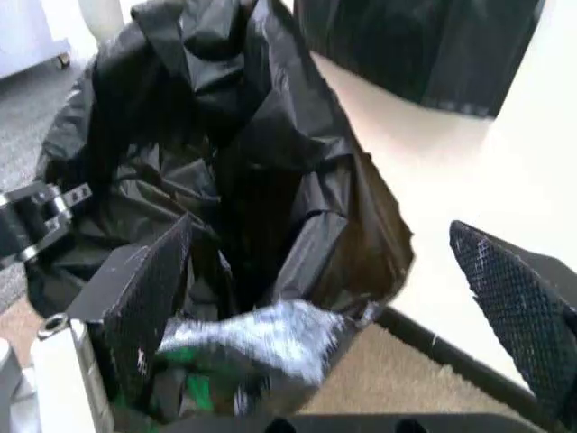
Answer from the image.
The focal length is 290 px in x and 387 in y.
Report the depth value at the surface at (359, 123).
From the lens, the surface at (359, 123) is about 0.479m away.
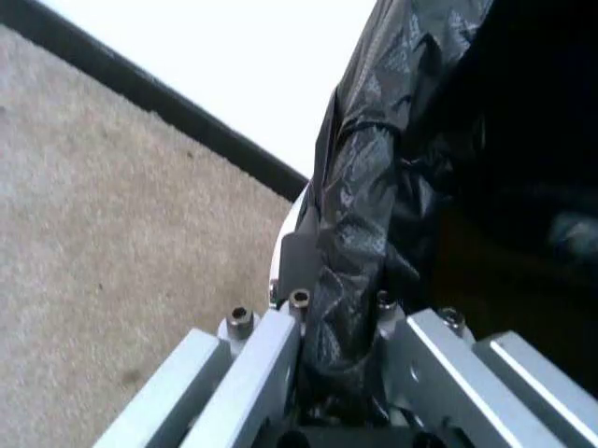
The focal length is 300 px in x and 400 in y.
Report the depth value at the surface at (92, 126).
From the lens, the surface at (92, 126) is about 0.445m away.
